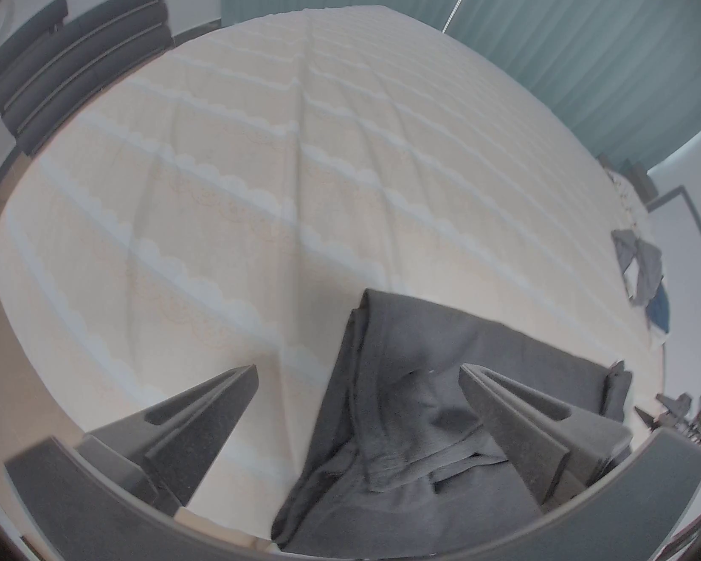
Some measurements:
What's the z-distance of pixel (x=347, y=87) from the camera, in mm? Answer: About 222mm from the camera.
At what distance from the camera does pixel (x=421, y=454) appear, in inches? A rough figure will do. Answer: About 5in from the camera.
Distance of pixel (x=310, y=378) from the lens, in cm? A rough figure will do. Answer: 13cm or so.
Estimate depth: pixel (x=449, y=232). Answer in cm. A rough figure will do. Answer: Roughly 19cm from the viewpoint.
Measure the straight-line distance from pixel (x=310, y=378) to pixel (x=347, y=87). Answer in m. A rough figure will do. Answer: It comes to 0.32m.
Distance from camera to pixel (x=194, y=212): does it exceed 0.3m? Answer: no
